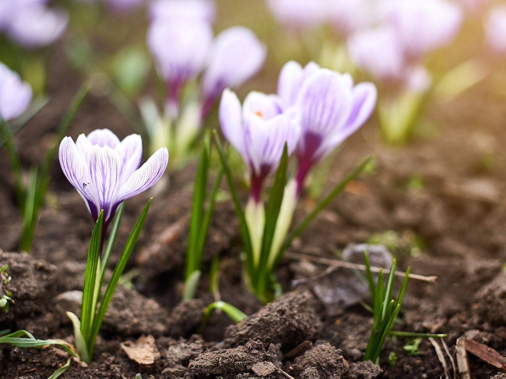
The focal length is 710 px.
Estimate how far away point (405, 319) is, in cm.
35.9
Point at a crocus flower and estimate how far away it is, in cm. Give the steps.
Location: (325, 111)
Edges: (298, 193), (337, 73)
Apparent size = sqrt((337 - 298)^2 + (193 - 73)^2) = 126 px
Real size ≈ 6.3 cm
Depth = focal length * real size / apparent size = 710 * 6.3 / 126 = 35.5 cm
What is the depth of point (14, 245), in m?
0.395
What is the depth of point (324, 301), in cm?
37.2
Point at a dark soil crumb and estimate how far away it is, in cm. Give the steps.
Location: (280, 322)
Edges: (224, 339), (319, 307)
Apparent size = sqrt((319 - 224)^2 + (339 - 307)^2) = 100 px
Real size ≈ 4.7 cm
Depth = focal length * real size / apparent size = 710 * 4.7 / 100 = 33.4 cm
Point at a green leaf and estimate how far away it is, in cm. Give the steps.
Location: (117, 276)
Edges: (88, 352), (151, 197)
Apparent size = sqrt((151 - 88)^2 + (352 - 197)^2) = 167 px
Real size ≈ 7.4 cm
Depth = focal length * real size / apparent size = 710 * 7.4 / 167 = 31.5 cm
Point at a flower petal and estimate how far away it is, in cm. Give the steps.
Location: (76, 172)
Edges: (63, 139), (95, 218)
Apparent size = sqrt((95 - 63)^2 + (218 - 139)^2) = 85 px
Real size ≈ 3.6 cm
Depth = focal length * real size / apparent size = 710 * 3.6 / 85 = 30.1 cm
